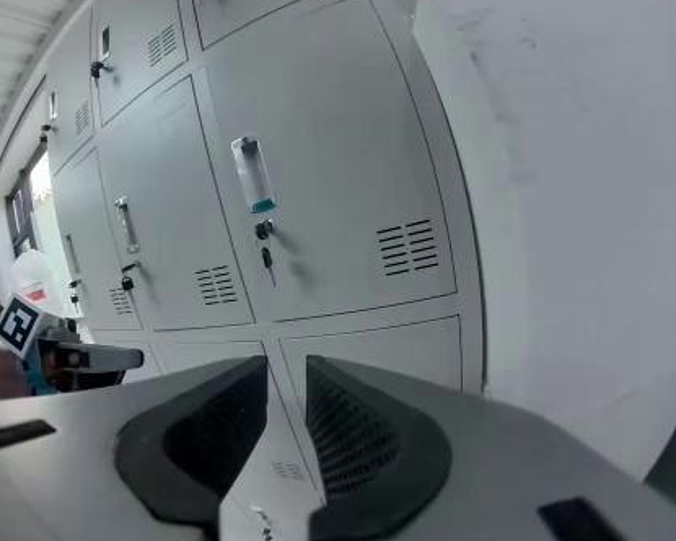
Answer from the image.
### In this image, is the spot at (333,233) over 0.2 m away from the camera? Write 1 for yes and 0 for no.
1

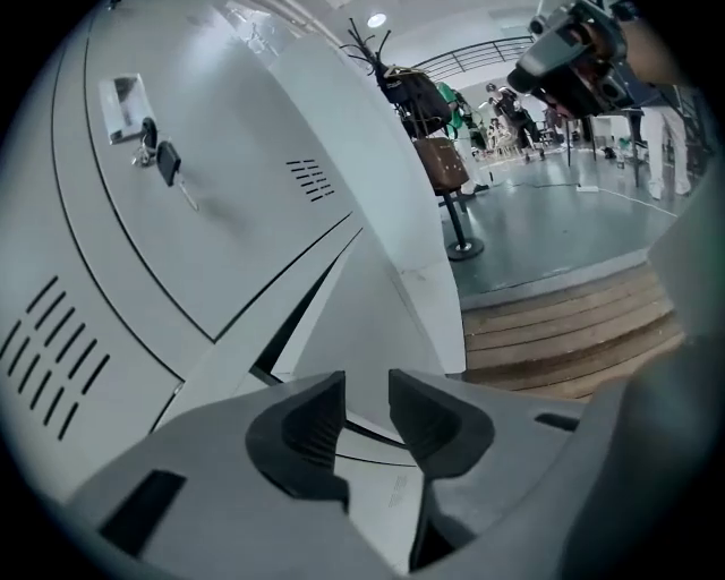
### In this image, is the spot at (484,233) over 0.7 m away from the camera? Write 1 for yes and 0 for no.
1

